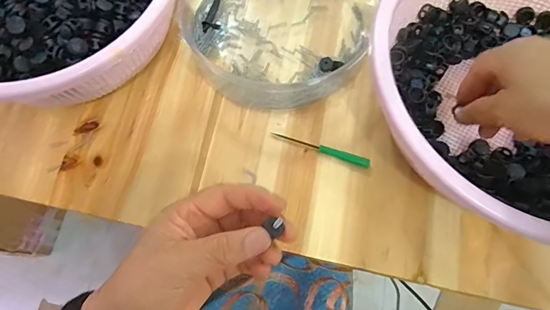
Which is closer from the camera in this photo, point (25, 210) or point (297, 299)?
point (297, 299)

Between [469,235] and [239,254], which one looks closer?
[239,254]

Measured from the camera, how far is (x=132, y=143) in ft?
1.256

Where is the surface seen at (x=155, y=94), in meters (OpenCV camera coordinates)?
(-0.129, -0.065, 0.404)

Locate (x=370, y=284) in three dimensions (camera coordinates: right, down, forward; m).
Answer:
(0.266, 0.361, 1.098)

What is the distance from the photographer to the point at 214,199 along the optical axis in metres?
0.266

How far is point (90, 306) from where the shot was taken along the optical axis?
24.6 cm

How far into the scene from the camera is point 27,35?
0.343 metres

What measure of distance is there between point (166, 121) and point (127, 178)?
70mm

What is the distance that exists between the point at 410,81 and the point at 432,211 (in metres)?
0.126

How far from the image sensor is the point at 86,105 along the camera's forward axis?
0.393 m

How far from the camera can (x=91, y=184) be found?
1.205 feet

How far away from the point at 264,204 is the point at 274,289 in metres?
0.385

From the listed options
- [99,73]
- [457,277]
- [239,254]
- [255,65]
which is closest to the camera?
[239,254]

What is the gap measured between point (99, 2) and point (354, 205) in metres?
0.315

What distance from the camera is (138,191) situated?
0.362 m

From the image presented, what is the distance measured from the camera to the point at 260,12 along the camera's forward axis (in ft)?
1.414

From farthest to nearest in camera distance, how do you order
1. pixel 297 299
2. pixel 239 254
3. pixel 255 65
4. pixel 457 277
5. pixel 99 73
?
pixel 297 299
pixel 255 65
pixel 457 277
pixel 99 73
pixel 239 254

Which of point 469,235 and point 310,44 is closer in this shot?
point 469,235

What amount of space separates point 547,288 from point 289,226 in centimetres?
25.4

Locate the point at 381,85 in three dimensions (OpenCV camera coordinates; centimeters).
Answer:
(7.9, -5.2, 29.2)

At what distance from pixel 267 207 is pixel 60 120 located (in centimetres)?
26.4

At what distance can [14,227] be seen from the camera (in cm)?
85.5
